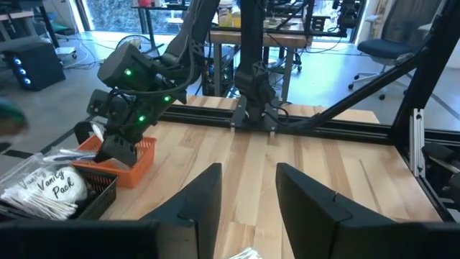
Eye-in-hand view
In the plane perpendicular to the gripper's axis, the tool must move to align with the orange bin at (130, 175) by 203 mm left and 174 mm down.
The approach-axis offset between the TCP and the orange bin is 289 mm.
